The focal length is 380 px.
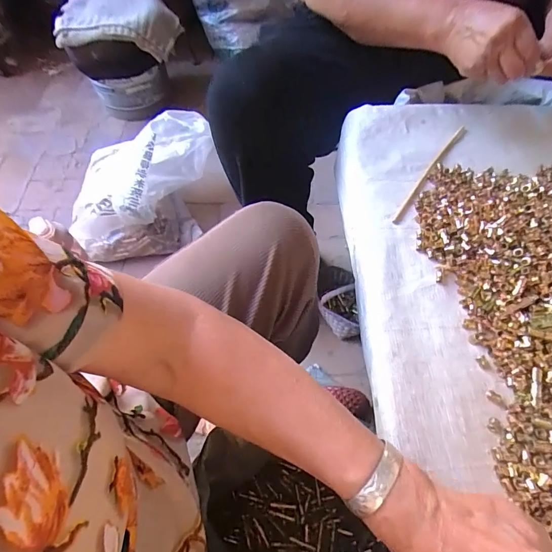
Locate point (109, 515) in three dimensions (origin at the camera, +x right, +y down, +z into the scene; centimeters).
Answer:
(-9.1, 13.2, 20.7)

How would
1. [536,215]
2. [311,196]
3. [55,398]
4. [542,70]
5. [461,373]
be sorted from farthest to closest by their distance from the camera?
[311,196]
[542,70]
[536,215]
[461,373]
[55,398]

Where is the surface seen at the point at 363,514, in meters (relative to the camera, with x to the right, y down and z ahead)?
(0.060, 0.162, 0.256)

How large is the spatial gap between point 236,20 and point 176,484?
4.019 feet

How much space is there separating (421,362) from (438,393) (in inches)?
1.26

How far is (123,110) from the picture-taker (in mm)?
1150

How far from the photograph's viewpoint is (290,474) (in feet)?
1.917

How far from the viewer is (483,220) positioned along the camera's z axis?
43.4cm

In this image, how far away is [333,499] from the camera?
0.580 meters

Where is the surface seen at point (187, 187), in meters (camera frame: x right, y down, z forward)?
(-0.226, -0.226, 0.958)

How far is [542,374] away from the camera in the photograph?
36.3cm

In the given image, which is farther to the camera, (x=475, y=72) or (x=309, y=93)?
(x=309, y=93)

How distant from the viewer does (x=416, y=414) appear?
1.155 ft

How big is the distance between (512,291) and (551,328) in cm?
5.0

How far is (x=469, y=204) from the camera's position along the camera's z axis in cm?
45.7

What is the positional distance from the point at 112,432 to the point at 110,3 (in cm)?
111.3

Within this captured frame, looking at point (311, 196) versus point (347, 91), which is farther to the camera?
point (311, 196)

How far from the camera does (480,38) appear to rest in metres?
0.457

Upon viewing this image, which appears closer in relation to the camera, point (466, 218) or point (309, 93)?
point (466, 218)

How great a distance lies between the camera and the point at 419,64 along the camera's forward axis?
58.9 centimetres

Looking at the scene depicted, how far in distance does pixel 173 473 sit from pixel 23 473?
16.8 cm

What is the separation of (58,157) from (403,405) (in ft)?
3.894

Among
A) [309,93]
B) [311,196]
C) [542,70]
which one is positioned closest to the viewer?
[542,70]
